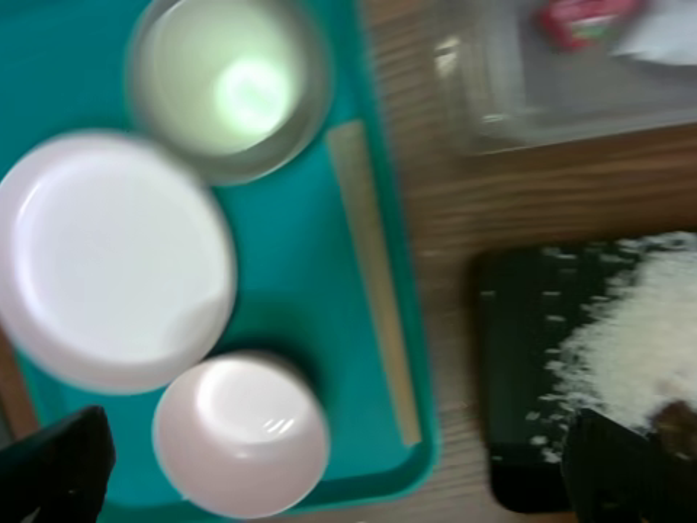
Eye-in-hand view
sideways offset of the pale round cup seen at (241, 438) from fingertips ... left 2.9 inches
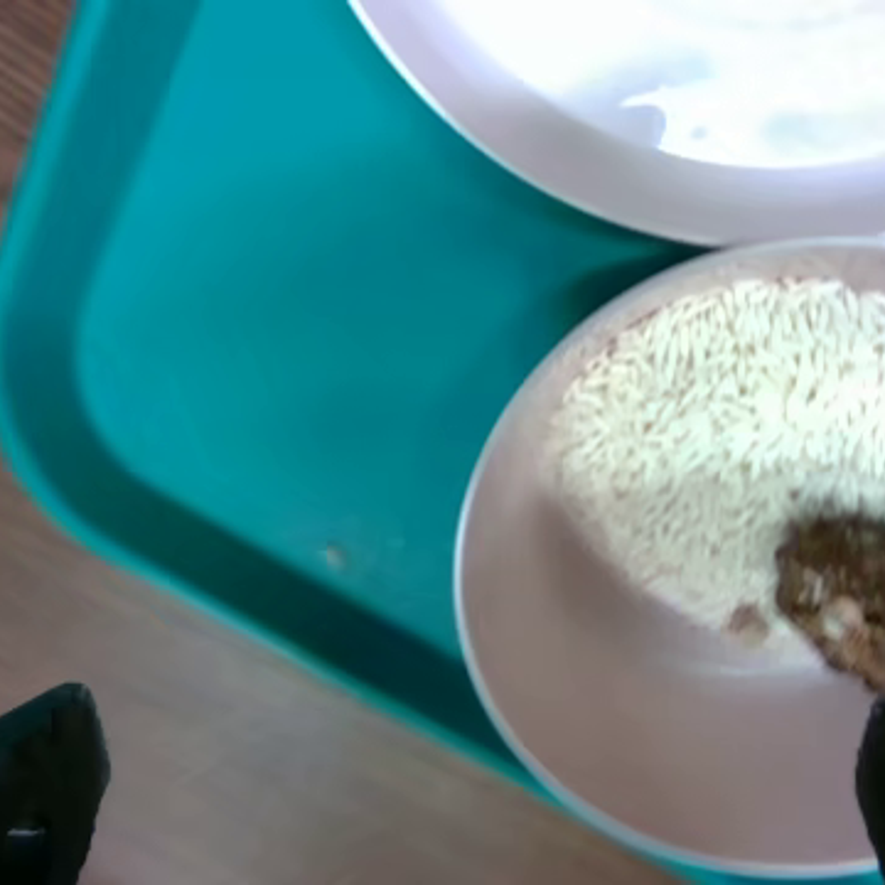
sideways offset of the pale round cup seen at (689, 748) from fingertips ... right 1.8 inches
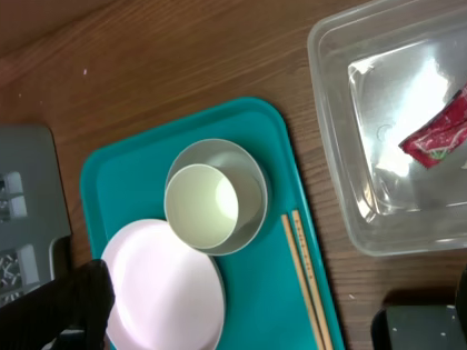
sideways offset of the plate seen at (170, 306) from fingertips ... left 5.4 inches
